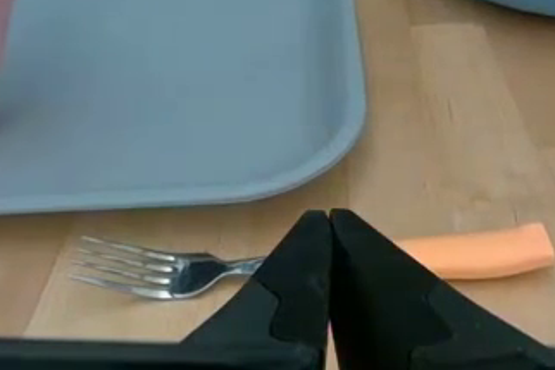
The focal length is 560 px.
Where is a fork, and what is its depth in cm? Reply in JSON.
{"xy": [171, 276], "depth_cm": 24.8}
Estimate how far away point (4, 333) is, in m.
0.240
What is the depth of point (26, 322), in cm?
24.3
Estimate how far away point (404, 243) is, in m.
0.237
